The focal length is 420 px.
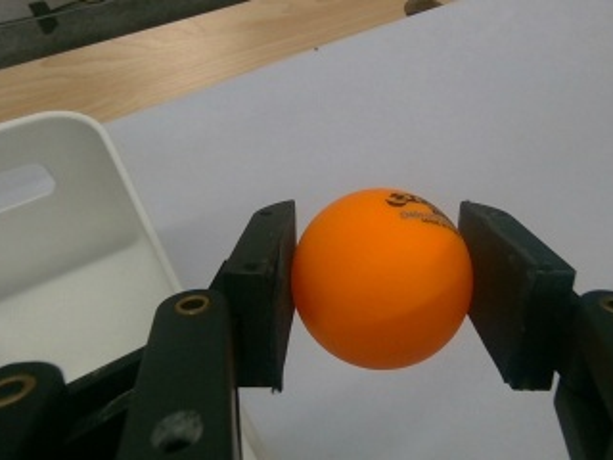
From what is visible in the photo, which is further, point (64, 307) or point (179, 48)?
point (179, 48)

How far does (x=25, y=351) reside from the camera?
0.220 meters

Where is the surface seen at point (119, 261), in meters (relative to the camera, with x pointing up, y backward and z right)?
(-0.018, -0.245, -0.106)

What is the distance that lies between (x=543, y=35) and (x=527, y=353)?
0.416 meters

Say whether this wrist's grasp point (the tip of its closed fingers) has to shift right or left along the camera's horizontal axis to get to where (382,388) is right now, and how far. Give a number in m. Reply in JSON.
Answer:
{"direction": "right", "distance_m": 0.024}

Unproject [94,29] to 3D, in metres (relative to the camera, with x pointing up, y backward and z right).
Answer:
(0.676, -1.447, -0.711)

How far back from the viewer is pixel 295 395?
8.76 inches

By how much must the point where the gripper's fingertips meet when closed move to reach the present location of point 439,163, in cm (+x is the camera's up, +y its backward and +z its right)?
(5.1, -18.9, 8.0)

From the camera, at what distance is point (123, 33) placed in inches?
56.99

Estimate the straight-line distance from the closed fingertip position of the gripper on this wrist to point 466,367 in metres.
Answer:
0.163

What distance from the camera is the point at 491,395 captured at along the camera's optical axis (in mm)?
227

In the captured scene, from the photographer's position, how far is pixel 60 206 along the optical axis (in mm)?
208

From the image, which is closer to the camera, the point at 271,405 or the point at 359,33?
the point at 271,405

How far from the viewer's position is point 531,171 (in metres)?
0.303

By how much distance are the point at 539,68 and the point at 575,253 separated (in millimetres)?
186

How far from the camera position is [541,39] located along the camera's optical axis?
37.8cm

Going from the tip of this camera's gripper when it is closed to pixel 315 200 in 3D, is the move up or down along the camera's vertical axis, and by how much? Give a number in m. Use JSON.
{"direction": "up", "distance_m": 0.022}

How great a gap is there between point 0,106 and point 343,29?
289 mm

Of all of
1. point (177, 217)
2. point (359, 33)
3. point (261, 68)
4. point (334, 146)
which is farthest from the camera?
point (359, 33)

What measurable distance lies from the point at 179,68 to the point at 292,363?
26.1 cm

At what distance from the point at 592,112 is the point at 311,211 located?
0.265m

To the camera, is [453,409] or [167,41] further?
[167,41]

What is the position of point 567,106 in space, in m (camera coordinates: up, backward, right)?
(0.106, -0.339, 0.224)

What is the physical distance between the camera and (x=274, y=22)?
1.281 feet

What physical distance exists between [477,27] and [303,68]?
178 millimetres

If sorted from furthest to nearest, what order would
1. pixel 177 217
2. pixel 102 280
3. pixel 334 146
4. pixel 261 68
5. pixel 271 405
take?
pixel 261 68, pixel 334 146, pixel 177 217, pixel 102 280, pixel 271 405

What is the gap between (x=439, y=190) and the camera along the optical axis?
0.289 m
